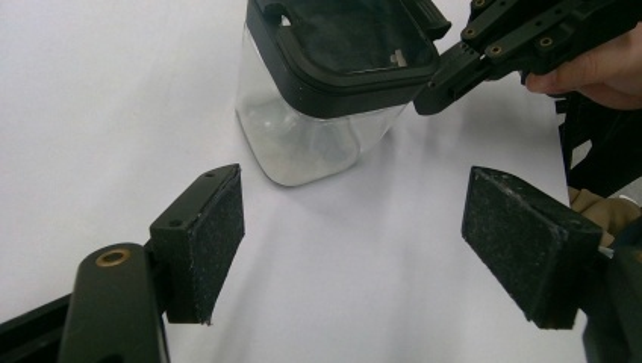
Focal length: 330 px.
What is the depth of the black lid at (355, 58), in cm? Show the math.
True span: about 7.6 cm
Edge pixels: (262, 58), (438, 58)
Span in pixels = 438 - 262 = 176 px
Distance = focal length * true span / span in pixels = 330 * 7.6 / 176 = 14.2 cm
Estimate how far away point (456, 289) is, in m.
0.193
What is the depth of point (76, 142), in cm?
16.9
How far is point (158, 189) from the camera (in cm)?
17.0
